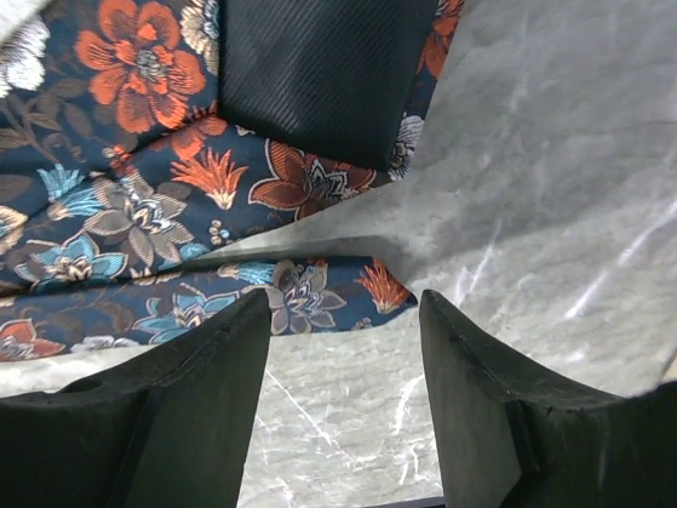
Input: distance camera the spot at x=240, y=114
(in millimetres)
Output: approximately 124 millimetres
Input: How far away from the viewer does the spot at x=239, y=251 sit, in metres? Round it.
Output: approximately 0.16 metres
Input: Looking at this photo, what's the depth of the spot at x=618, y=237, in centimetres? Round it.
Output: approximately 15 centimetres
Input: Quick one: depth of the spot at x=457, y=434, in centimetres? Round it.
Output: approximately 9 centimetres
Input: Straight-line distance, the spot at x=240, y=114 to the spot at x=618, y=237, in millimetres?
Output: approximately 125 millimetres
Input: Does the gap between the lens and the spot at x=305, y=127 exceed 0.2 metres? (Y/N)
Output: N
